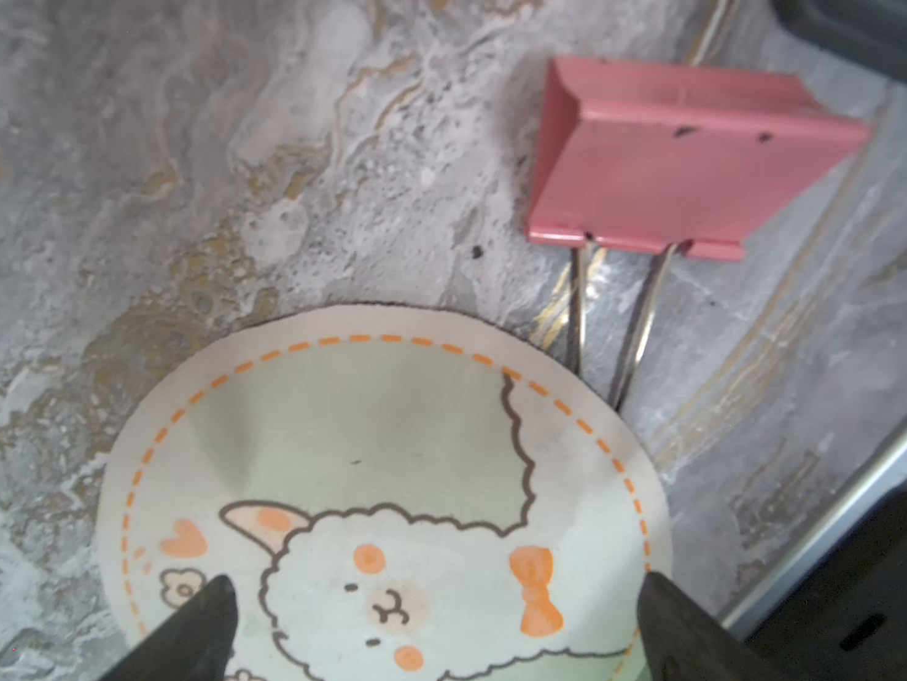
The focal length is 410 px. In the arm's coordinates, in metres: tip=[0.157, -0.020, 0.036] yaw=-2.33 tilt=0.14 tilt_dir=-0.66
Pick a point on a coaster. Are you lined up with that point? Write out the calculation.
Coaster: pixel (368, 459)
Going straight down, the gripper lands at: (449, 513)
Gap right in the picture ≈ -0.023 m
Gap up in the picture ≈ 0.017 m
Picture right, in the arm's axes = (cos(yaw), sin(yaw)) = (cos(-2.33), sin(-2.33)) = (-0.688, -0.725)
Picture up, in the arm's axes = (-sin(yaw), cos(yaw)) = (0.725, -0.688)
Move = gap right × picture right + gap up × picture up = -0.023 × (-0.688, -0.725) + 0.017 × (0.725, -0.688) = (0.028, 0.005) m
New position = tip + move = (0.157, -0.020) + (0.028, 0.005) = (0.185, -0.015) m
Distance to move = √(0.028² + 0.005²) = 0.028 m
Lined up (within 0.02 m)? 0.028 ≥ 0.02, so no
